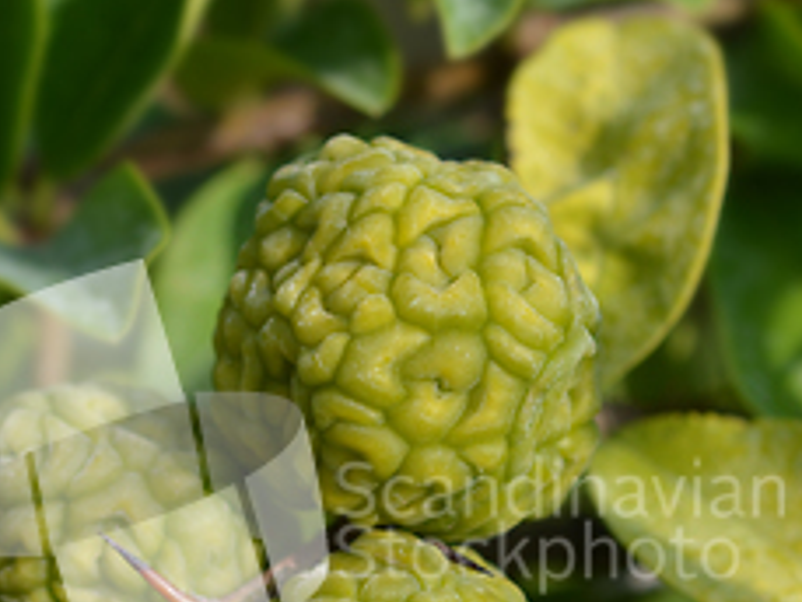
Q: depth of the green bumpy fruit located at [418, 337]
I need it in centimeters. Answer in JSON.
A: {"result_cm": 20.9}
Q: Okay, and how long is the green bumpy fruit located at [418, 337]? I need it in centimeters. Answer in JSON.
A: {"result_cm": 4.2}
